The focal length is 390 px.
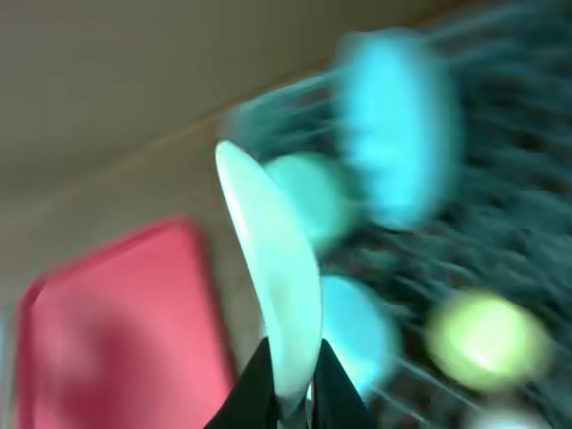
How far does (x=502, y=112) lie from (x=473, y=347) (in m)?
0.268

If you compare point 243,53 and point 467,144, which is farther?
point 243,53

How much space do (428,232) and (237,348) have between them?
0.257 m

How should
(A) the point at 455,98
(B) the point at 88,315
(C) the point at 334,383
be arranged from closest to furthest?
(C) the point at 334,383 < (A) the point at 455,98 < (B) the point at 88,315

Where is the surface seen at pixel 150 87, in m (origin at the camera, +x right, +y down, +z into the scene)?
(-0.185, -0.174, 0.531)

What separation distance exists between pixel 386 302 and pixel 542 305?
0.146m

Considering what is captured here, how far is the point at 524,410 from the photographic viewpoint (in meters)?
0.338

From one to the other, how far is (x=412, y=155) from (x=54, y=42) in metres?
0.412

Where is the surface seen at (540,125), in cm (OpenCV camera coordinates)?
(26.9, -9.4, 40.0)

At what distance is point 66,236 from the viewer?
60.3cm

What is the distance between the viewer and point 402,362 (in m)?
0.382

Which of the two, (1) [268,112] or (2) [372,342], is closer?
(2) [372,342]

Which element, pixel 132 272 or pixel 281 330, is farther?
pixel 132 272

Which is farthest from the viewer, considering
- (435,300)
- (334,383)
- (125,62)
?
(125,62)

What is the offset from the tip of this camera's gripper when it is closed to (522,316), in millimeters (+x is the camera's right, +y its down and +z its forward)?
(178, 43, 192)

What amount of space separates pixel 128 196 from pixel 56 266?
0.494 feet

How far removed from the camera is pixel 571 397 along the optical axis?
0.330 meters

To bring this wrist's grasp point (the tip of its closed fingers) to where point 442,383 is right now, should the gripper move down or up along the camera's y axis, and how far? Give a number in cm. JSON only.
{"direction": "down", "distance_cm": 12.7}

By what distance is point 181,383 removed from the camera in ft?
1.522

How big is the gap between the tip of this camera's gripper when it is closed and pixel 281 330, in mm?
24

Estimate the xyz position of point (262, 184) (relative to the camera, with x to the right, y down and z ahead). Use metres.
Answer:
(-0.005, -0.006, 0.082)

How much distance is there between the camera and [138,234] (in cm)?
54.5

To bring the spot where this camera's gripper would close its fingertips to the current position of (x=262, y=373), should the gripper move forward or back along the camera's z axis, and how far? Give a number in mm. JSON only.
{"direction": "back", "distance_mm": 23}

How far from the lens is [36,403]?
51.5 cm

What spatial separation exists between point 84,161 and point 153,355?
0.331 meters

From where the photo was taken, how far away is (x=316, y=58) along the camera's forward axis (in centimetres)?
57.0

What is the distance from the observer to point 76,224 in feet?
1.980
